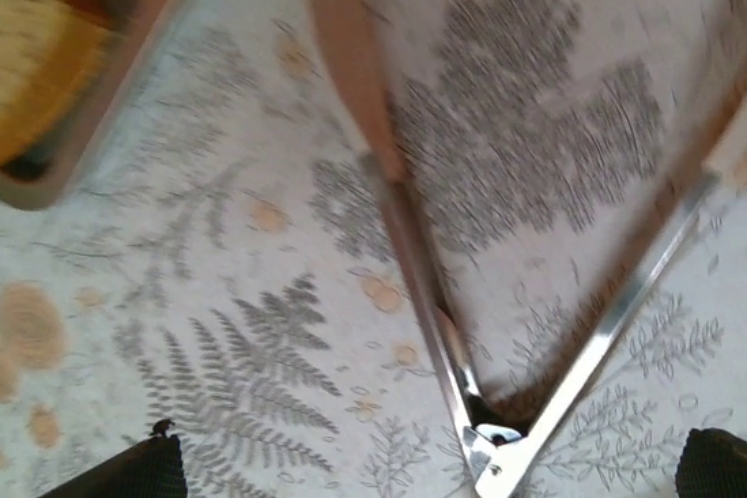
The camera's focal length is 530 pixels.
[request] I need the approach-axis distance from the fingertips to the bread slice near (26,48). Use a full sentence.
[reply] The approach-axis offset between the TCP and the bread slice near (26,48) is 5.8 inches.
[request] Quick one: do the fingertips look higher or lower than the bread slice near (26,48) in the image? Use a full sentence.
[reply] In the image, the fingertips appear lower than the bread slice near (26,48).
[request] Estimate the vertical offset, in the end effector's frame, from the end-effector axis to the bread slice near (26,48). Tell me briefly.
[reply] It's 2.4 inches up.
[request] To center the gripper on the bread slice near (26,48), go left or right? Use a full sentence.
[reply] To grasp the bread slice near (26,48), the jaws have to slide left.
